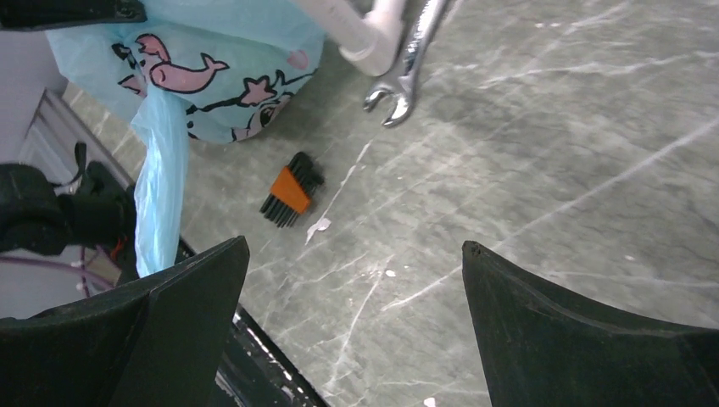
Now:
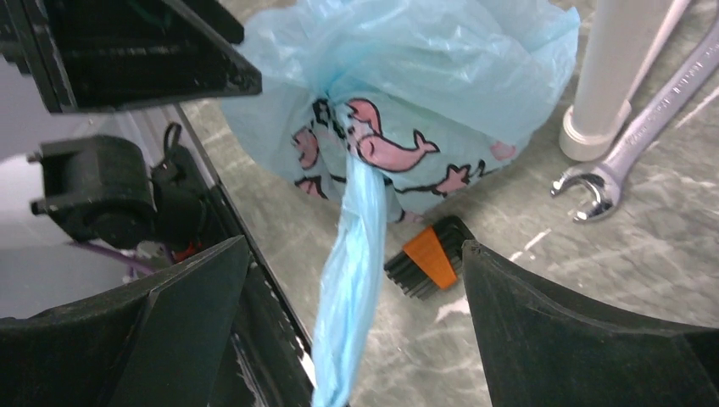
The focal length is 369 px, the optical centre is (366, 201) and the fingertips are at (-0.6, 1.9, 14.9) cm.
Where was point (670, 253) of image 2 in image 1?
[455, 131]
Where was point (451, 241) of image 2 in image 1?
[301, 172]
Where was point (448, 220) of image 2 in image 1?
[298, 156]
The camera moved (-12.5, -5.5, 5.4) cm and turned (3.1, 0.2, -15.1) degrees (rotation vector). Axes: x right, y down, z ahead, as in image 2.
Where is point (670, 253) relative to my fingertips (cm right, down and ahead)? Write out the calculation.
Match in image 1: (455, 131)
Lens distortion: small
Without the rotation = (455, 131) rotated by (-3.1, -0.2, 15.1) degrees = (465, 176)
Disparity in x = 465 - 670 = -205 px
Pixels from centre = 465 - 366 = 99 px
Depth = (focal length * move right - pixels from centre * move ahead) / disparity = (369 * (-12.5) - 99 * 5.4) / (-205) = (-4612.5 - 534.6) / (-205) = -5147.1 / (-205) = 25.1 cm
Right of the camera: about 21.0 cm
Down from the camera: about 3.6 cm
From the fingertips = (right, down, depth) - fingertips = (21.0, 3.6, 25.1) - (-0.6, 1.9, 14.9) = (21.6, 1.7, 10.2) cm
Is that point where the fingertips would close? no
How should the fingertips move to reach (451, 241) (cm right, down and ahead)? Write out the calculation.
Match in image 1: (301, 172)
Lens distortion: small
Without the rotation = (301, 172) rotated by (-3.1, -0.2, 15.1) degrees = (307, 176)
Disparity in x = 307 - 451 = -144 px
Pixels from centre = 307 - 366 = -59 px
Depth = (focal length * move right - pixels from centre * move ahead) / disparity = (369 * (-12.5) - (-59) * 5.4) / (-144) = (-4612.5 - (-318.6)) / (-144) = -4293.9 / (-144) = 29.8 cm
Right of the camera = (x - centre x) * depth / focal length = (451 - 366) * 29.8 / 369 = 6.9 cm
Down from the camera = (y - centre y) * depth / focal length = (241 - 201) * 29.8 / 369 = 3.2 cm
From the fingertips = (right, down, depth) - fingertips = (6.9, 3.2, 29.8) - (-0.6, 1.9, 14.9) = (7.5, 1.3, 14.9) cm
Is that point where the fingertips would close? no
